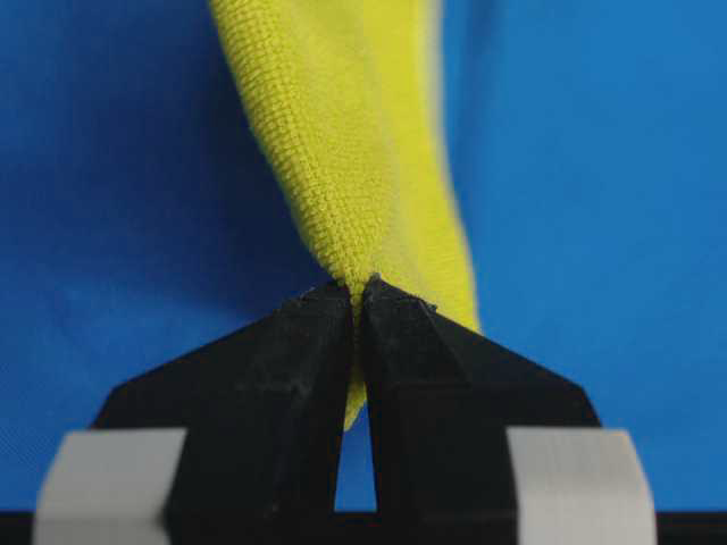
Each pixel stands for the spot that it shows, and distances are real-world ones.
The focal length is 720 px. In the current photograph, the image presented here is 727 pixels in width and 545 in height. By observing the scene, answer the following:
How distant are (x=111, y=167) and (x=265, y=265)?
71 millimetres

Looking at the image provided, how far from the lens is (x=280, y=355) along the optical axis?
0.345 feet

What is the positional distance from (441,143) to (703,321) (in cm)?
14.4

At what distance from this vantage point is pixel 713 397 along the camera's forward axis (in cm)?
32.4

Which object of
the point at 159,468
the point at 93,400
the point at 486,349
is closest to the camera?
the point at 159,468

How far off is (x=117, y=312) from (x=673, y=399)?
0.790 ft

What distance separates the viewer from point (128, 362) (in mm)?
283

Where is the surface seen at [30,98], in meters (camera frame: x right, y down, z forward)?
(-0.123, -0.065, 0.277)

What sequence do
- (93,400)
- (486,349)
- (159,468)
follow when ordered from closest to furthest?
(159,468) → (486,349) → (93,400)

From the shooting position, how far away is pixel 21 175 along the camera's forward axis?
0.277 meters

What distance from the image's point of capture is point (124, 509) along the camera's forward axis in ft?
0.217

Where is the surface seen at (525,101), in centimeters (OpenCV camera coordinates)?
(7.4, -7.0, 30.4)

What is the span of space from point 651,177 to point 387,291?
21.2 cm

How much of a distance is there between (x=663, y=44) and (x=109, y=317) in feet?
0.855

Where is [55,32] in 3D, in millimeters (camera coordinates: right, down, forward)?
(-114, -91, 277)

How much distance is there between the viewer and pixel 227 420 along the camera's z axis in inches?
3.38

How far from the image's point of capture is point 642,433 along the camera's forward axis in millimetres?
317

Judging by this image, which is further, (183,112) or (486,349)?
(183,112)

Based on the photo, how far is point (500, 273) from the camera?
0.305 metres

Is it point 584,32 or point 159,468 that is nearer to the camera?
point 159,468

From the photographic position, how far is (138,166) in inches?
11.13

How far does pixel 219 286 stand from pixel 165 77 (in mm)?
85
